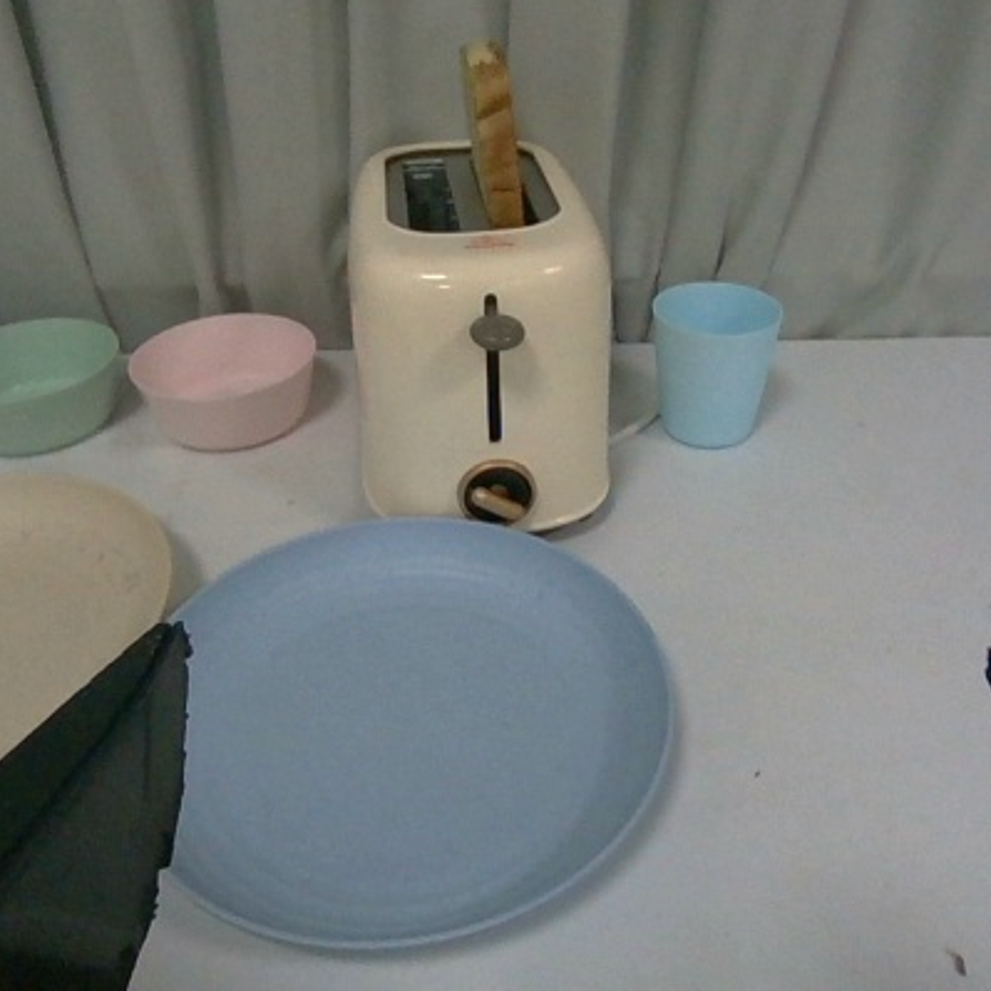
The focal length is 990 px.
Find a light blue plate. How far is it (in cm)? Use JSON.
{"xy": [433, 699], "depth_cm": 42.8}
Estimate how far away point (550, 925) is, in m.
0.34
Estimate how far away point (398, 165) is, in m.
0.59
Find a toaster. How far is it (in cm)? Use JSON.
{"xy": [483, 326], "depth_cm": 44.5}
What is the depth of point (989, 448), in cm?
60.2
